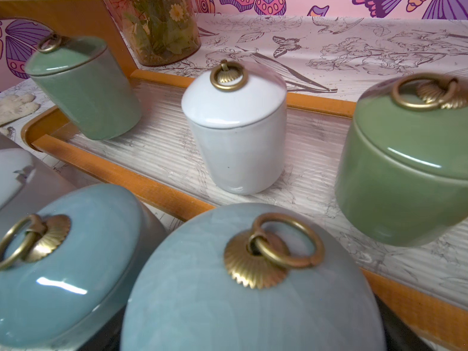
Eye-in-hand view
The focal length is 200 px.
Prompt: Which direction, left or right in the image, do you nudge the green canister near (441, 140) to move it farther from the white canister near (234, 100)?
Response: Right.

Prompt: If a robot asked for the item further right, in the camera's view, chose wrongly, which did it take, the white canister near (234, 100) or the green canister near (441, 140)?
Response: The white canister.

